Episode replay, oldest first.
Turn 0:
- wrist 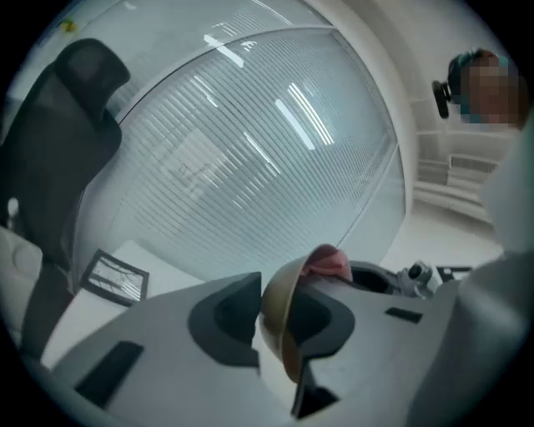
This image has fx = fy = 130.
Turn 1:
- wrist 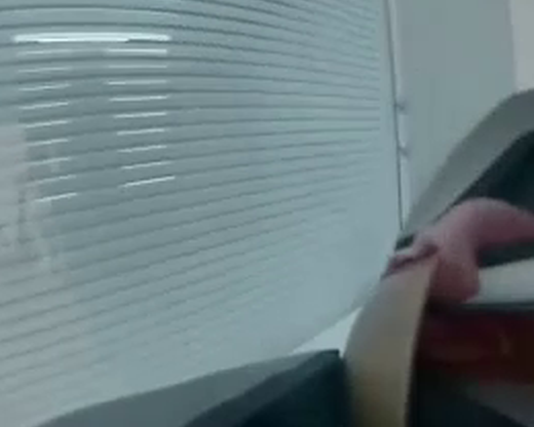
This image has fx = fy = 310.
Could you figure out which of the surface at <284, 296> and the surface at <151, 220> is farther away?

My answer is the surface at <284, 296>.

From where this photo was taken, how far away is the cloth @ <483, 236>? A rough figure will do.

The camera is 9 cm from the cloth @ <483, 236>.

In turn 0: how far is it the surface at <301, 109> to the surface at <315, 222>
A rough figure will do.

Close to 48 cm.

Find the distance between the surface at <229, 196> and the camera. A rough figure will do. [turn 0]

40 cm.

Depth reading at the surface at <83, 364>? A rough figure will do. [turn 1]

Its depth is about 39 cm.

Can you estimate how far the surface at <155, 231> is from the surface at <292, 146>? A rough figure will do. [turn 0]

Just about 56 cm.

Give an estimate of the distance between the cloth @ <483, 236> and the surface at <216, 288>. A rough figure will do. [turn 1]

Best guess: 42 cm.

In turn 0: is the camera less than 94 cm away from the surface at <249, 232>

Yep.

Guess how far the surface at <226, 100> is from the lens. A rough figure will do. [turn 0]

Depth: 31 cm.

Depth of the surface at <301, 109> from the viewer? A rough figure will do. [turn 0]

It's 40 cm away.

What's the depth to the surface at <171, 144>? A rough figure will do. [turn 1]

It's roughly 41 cm from the lens.

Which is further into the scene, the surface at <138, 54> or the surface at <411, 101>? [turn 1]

The surface at <411, 101> lies farther out.

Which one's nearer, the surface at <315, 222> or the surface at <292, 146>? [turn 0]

Going with the surface at <292, 146>.

